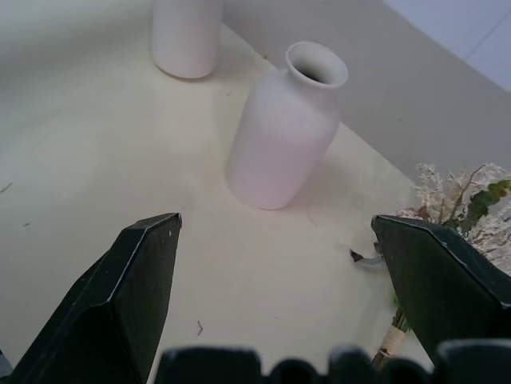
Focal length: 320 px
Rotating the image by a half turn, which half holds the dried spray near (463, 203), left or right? Left.
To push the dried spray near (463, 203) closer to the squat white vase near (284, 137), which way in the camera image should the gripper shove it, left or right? Left.
